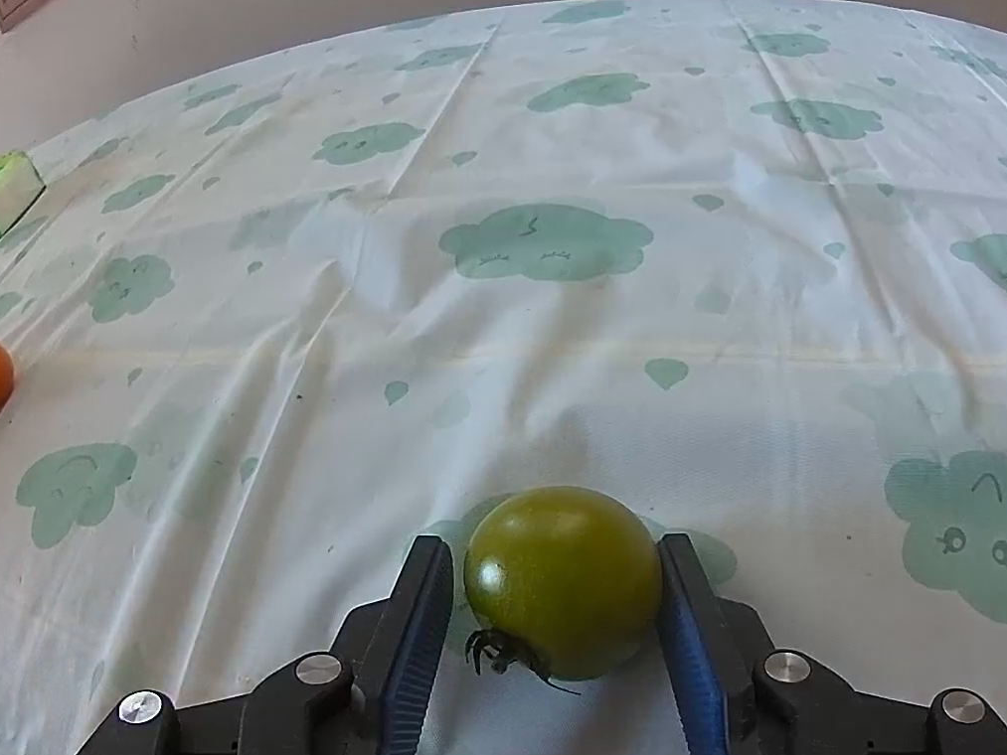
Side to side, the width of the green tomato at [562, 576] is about 35 millimeters.
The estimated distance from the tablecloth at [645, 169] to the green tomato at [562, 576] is 187 millimeters.
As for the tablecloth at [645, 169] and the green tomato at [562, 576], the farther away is the tablecloth.
